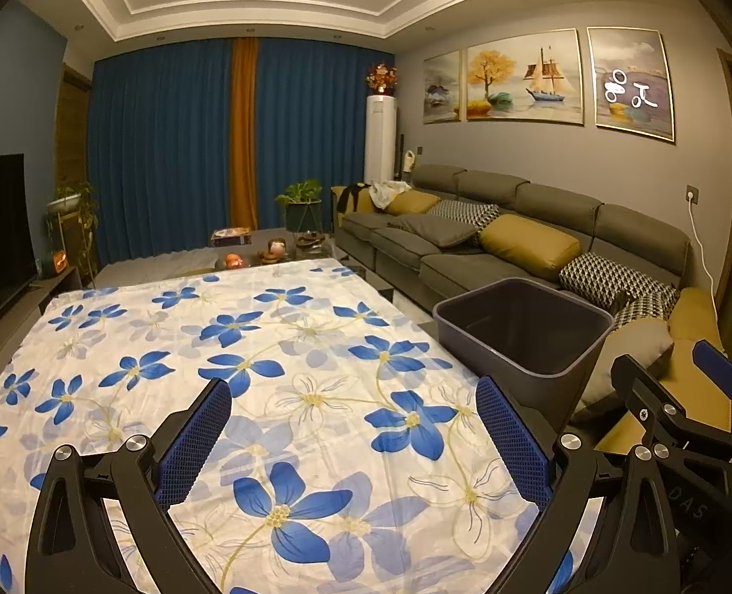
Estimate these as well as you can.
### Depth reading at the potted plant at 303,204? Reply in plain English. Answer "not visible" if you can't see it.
Looking through the camera, the potted plant at 303,204 is about 1.40 m away.

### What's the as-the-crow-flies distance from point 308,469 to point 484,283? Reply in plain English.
As the crow flies, point 308,469 to point 484,283 is 1.34 m.

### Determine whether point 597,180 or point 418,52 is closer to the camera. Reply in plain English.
Comparing point 597,180 with point 418,52, the nearer to the camera is point 597,180.

